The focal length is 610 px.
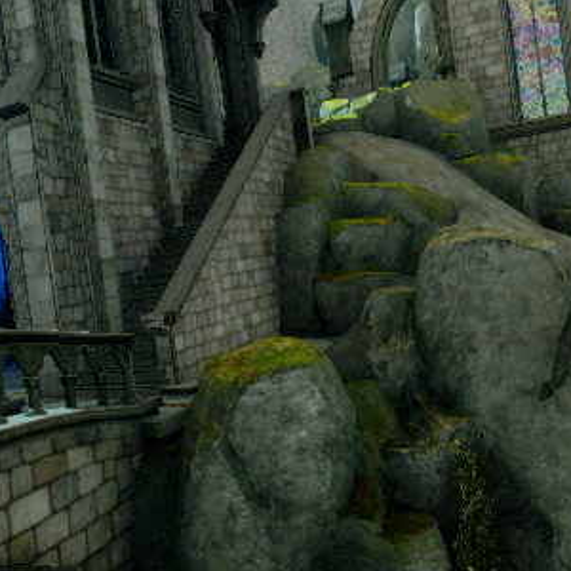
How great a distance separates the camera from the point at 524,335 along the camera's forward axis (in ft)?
33.0

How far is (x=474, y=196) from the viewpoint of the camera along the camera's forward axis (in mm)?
18072

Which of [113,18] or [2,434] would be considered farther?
[113,18]

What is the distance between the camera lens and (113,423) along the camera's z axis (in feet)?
29.3

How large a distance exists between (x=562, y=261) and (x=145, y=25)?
11.6 meters

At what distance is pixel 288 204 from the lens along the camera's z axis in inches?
683

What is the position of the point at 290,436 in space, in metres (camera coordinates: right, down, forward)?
(0.02, 2.20, 9.01)

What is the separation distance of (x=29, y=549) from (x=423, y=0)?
4546 cm

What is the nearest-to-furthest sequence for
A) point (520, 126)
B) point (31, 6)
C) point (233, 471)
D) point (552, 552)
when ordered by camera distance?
point (233, 471) < point (552, 552) < point (31, 6) < point (520, 126)

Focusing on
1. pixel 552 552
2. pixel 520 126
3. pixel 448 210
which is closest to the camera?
pixel 552 552

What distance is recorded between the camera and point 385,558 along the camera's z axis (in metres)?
8.67

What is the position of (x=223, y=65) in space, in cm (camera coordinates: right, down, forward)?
(-240, -823, 2245)

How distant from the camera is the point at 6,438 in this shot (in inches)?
275

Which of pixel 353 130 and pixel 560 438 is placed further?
pixel 353 130

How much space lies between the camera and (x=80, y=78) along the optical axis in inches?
496

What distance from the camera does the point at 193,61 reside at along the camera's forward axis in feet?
61.4

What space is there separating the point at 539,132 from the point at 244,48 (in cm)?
1128

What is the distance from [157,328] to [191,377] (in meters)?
1.31

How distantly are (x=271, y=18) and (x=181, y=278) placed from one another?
1794 inches

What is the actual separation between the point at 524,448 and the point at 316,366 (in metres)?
3.52

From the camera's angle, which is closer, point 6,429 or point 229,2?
point 6,429

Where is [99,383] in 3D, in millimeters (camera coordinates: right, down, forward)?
(-2867, 1495, 9103)

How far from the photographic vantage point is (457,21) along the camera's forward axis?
24285mm
